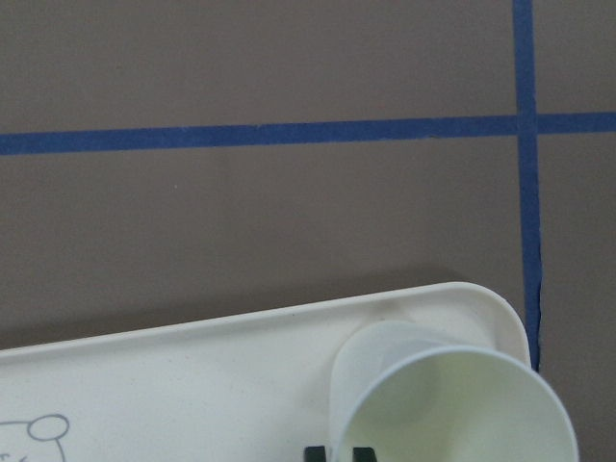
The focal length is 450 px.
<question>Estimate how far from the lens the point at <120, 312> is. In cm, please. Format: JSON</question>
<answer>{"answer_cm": 21.2}</answer>
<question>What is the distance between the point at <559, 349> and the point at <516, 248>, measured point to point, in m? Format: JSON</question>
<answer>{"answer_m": 0.056}</answer>
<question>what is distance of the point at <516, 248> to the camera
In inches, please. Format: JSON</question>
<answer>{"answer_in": 8.8}</answer>
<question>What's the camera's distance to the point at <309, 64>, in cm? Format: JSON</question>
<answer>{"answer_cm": 21.5}</answer>
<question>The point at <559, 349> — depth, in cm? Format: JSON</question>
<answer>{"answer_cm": 22.5}</answer>
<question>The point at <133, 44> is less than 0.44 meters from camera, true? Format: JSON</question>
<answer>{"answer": true}</answer>
